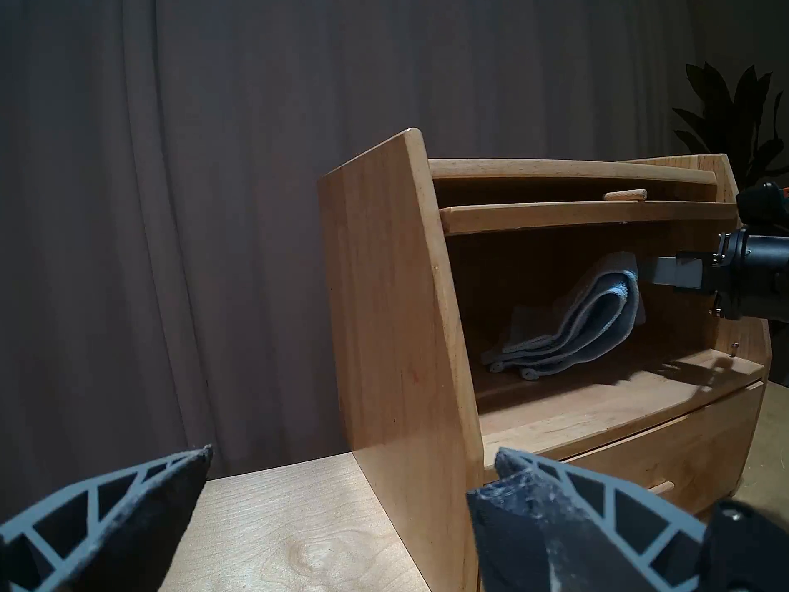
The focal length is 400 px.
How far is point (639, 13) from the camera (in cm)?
111.3
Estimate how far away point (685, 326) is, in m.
0.459
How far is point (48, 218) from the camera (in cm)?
85.6
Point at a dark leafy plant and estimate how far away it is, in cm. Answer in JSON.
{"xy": [730, 121], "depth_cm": 95.3}
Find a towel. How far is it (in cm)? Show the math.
Location: (549, 339)
Edges: (490, 369), (637, 286)
Apparent span = √((637 − 490)² + (369 − 286)²) = 169 px
Actual span ≈ 15.9 cm
Distance = focal length × actual span / apparent span = 400 × 15.9 / 169 = 37.6 cm
